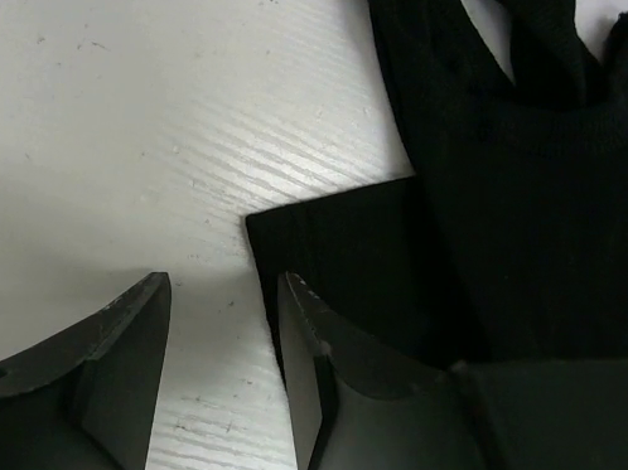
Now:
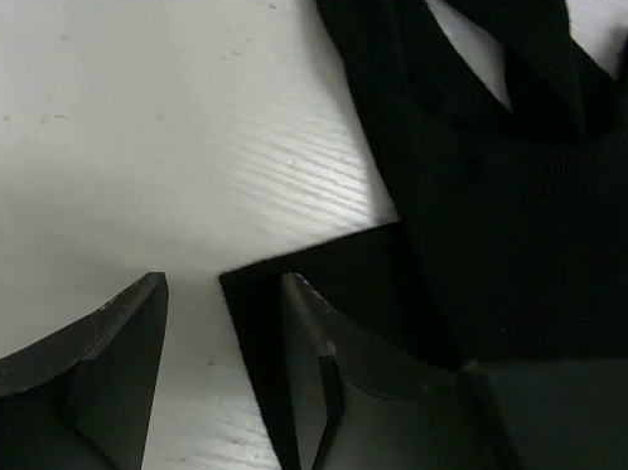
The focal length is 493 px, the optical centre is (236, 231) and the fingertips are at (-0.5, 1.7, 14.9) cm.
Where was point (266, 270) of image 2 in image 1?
[289, 215]
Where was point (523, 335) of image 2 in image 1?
[524, 286]
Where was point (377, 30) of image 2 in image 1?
out of view
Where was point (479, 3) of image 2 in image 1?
out of view
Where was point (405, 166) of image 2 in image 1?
[425, 123]
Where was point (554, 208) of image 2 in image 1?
[554, 169]
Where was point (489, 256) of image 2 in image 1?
[496, 211]
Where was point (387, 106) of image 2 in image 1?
[414, 63]
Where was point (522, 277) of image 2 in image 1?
[524, 232]
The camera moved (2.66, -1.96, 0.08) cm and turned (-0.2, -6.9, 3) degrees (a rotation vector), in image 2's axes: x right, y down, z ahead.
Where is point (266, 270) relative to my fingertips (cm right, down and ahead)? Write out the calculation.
Match in image 1: (289, 215)
Lens distortion: small
Without the rotation = (289, 215) rotated by (0.2, 6.9, -3) degrees = (349, 209)
Shift in x = 349 - 266 = 83 px
Pixels from centre = 349 - 236 = 113 px
Depth = (focal length * move right - pixels from centre * move ahead) / shift = (493 * 2.66 - 113 * 0.08) / 83 = (1311.38 - 9.04) / 83 = 1302.34 / 83 = 15.7 cm
Right of the camera = (x - centre x) * depth / focal length = (266 - 236) * 15.7 / 493 = 1.0 cm
Down from the camera = (y - centre y) * depth / focal length = (270 - 231) * 15.7 / 493 = 1.2 cm
From the fingertips = (right, down, depth) - fingertips = (1.0, 1.2, 15.7) - (-0.5, 1.7, 14.9) = (1.5, -0.5, 0.8) cm
Between the fingers? maybe
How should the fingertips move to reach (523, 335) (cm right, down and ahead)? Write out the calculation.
Match in image 1: (524, 286)
Lens distortion: small
Without the rotation = (524, 286) rotated by (0.2, 6.9, -3) degrees = (613, 271)
Shift in x = 613 - 523 = 90 px
Pixels from centre = 613 - 236 = 377 px
Depth = (focal length * move right - pixels from centre * move ahead) / shift = (493 * 2.66 - 377 * 0.08) / 90 = (1311.38 - 30.16) / 90 = 1281.22 / 90 = 14.2 cm
Right of the camera = (x - centre x) * depth / focal length = (523 - 236) * 14.2 / 493 = 8.3 cm
Down from the camera = (y - centre y) * depth / focal length = (335 - 231) * 14.2 / 493 = 3.0 cm
From the fingertips = (right, down, depth) - fingertips = (8.3, 3.0, 14.2) - (-0.5, 1.7, 14.9) = (8.8, 1.3, -0.7) cm
Between the fingers? no
